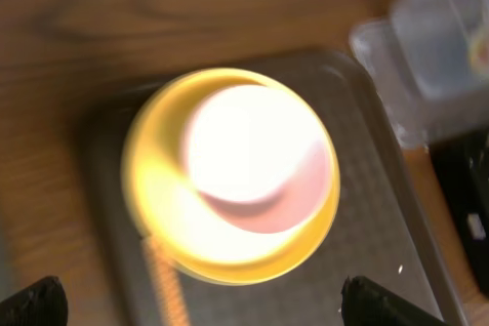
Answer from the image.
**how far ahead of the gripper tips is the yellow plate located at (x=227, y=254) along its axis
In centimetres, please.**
15.3

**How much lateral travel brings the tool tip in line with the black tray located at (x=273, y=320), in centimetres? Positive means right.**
6.1

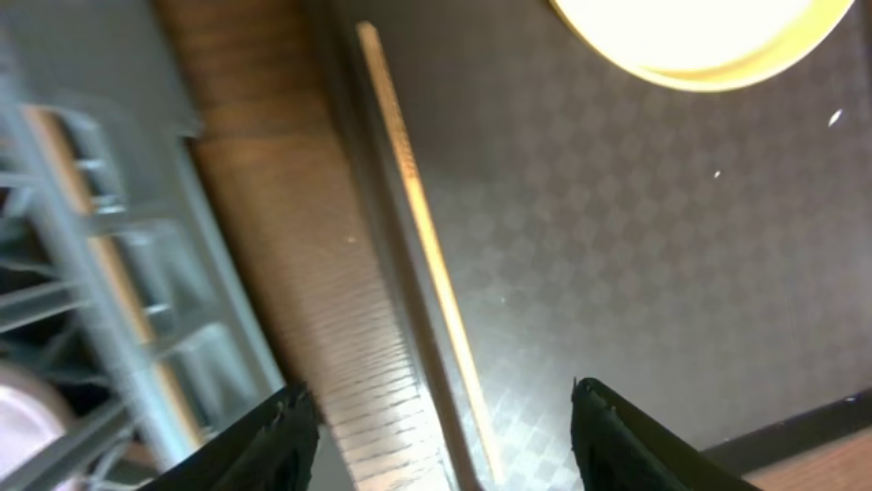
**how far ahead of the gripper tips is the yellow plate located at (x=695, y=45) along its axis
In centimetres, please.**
17.7

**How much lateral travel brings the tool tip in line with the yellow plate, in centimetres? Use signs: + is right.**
13.2

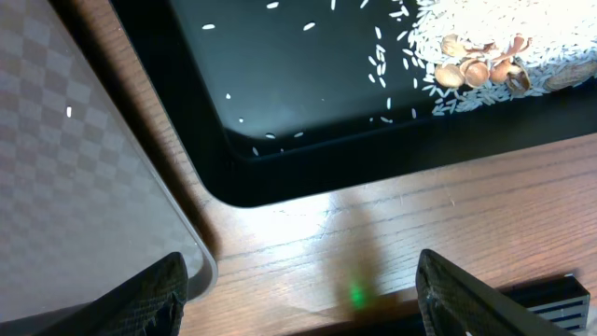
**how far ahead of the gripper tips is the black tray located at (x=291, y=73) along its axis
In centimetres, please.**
11.3

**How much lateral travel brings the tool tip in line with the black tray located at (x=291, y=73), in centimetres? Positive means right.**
-0.3

